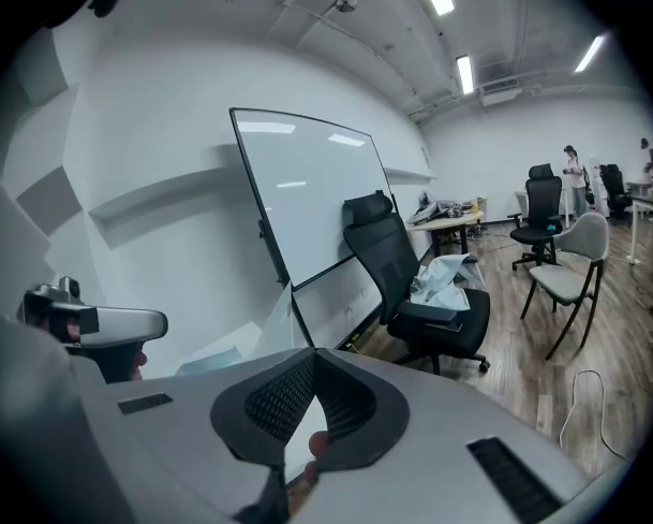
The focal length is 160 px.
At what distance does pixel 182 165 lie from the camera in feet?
1.670

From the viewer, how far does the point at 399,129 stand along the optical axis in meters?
2.267

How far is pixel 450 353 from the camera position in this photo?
0.562 m

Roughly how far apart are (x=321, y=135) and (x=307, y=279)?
0.865m

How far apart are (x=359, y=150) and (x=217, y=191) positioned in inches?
40.81

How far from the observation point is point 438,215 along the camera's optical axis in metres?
1.735

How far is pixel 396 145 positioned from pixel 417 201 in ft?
3.617

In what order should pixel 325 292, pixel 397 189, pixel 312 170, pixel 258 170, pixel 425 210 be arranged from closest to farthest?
pixel 258 170
pixel 312 170
pixel 325 292
pixel 425 210
pixel 397 189

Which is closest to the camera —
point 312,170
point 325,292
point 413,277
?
point 312,170

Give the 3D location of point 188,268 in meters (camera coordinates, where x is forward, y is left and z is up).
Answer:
(0.642, 0.671, -0.030)

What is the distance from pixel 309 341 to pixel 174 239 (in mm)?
824

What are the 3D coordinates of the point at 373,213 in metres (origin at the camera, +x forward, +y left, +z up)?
(0.919, -0.277, 0.287)

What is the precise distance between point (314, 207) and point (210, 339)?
86.7 cm

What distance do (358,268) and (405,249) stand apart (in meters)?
0.526

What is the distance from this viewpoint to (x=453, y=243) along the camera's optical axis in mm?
2568

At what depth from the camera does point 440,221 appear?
1632mm

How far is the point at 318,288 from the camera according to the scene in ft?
3.772

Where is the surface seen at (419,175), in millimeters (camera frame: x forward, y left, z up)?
(2659, -1768, 1637)

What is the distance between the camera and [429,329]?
0.682 meters

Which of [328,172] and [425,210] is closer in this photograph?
[328,172]

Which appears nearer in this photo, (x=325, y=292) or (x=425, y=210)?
(x=325, y=292)

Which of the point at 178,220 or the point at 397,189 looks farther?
the point at 397,189

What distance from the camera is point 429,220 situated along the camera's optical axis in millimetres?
1781
